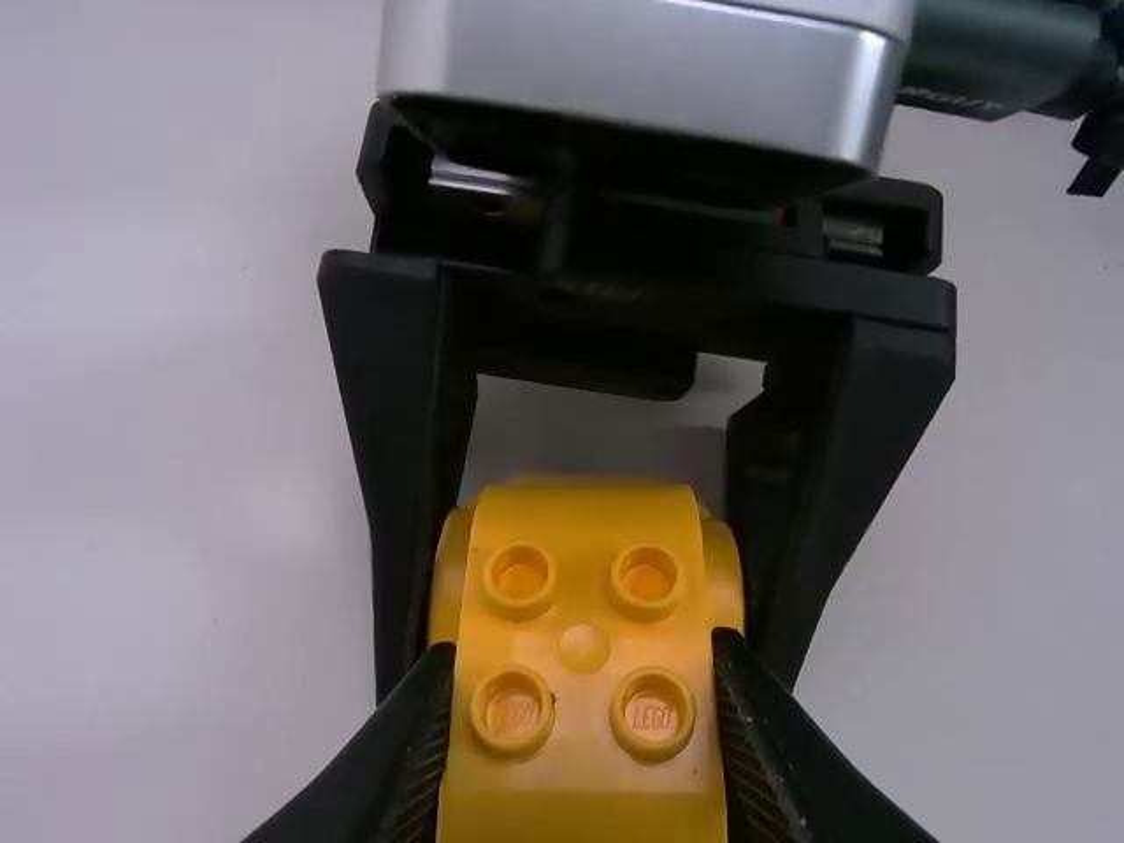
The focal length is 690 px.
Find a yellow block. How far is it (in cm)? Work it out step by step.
Pixel: (583, 596)
Edges: (457, 662), (710, 662)
Span in the image = 710 − 457 = 253 px
Real span ≈ 3.2 cm
Distance from the camera = focal length × real span ÷ span in the image = 690 × 3.2 ÷ 253 = 8.7 cm
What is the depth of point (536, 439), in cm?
17.2
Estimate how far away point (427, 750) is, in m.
0.07
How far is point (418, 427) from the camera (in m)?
0.11
